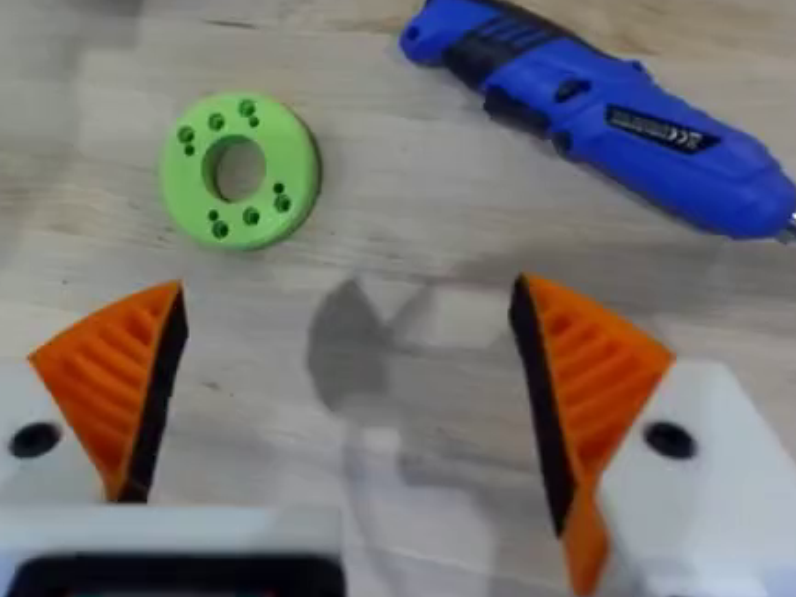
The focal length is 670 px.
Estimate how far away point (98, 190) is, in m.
0.409
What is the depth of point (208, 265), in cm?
39.4
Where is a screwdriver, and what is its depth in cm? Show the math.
Location: (600, 111)
Edges: (597, 171), (649, 76)
Span in the image = sqrt((649 - 597)**2 + (171 - 76)**2) = 108 px
True span ~ 5.1 cm
Distance = focal length * true span / span in the image = 670 * 5.1 / 108 = 31.6 cm
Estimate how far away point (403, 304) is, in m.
0.373
